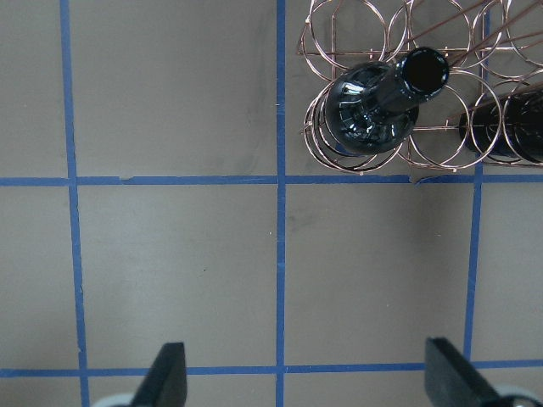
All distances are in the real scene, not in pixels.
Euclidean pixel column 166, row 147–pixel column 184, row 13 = 15.1cm.
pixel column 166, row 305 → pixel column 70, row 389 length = 16.4cm.
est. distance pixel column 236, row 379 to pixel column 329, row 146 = 31.3cm.
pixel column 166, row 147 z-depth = 45.5cm.
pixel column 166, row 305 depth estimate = 47.8cm.
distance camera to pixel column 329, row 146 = 40.3cm.
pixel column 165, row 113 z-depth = 45.1cm.
